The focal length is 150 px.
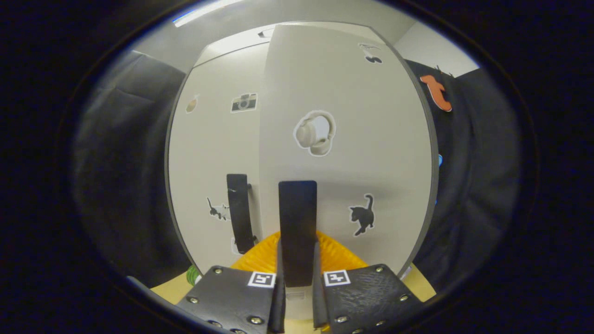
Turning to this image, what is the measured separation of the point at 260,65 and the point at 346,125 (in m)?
0.17

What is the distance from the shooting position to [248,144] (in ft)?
0.57

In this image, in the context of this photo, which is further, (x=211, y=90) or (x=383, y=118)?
(x=211, y=90)

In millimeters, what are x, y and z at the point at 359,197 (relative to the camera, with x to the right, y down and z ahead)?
(70, 35, 156)

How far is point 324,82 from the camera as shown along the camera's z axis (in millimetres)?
155

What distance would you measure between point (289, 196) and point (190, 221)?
210mm

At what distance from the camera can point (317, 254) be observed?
0.09m

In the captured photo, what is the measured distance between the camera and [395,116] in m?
0.14

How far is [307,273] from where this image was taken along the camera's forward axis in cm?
10.7

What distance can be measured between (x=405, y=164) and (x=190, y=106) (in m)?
0.35

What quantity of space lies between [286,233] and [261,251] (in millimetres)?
27

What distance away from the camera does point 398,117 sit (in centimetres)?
14.3

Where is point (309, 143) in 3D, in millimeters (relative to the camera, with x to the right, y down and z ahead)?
(13, -34, 161)

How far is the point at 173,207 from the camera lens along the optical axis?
198 millimetres

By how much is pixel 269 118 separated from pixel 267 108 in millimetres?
15

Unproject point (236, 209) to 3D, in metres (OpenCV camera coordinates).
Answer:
(-0.063, 0.046, 0.140)

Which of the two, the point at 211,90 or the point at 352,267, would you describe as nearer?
the point at 352,267

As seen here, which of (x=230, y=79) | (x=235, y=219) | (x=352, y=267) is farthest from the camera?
(x=230, y=79)

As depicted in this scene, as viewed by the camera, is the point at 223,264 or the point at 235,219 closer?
the point at 235,219

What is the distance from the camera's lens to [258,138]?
6.68 inches

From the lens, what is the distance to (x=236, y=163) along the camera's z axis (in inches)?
6.93

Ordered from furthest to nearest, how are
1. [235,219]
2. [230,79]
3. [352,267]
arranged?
[230,79] → [235,219] → [352,267]

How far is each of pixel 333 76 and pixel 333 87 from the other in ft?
0.07
